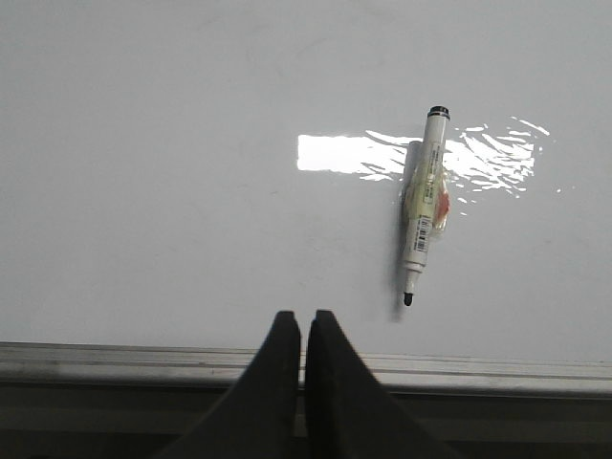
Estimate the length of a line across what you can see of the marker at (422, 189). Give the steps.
Physical span ≈ 13.9 cm
Edges: (404, 301), (436, 106)
Span in pixels = √((436 − 404)² + (301 − 106)²) = 198 px
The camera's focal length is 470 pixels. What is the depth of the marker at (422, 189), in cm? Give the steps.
Distance from the camera = focal length × physical span / span in pixels = 470 × 13.9 / 198 = 33.0 cm
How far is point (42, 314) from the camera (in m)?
0.300
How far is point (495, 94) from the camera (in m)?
0.375
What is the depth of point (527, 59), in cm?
38.9
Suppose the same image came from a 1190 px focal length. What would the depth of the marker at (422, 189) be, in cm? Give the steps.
Distance from the camera = focal length × physical span / span in pixels = 1190 × 13.9 / 198 = 83.5 cm
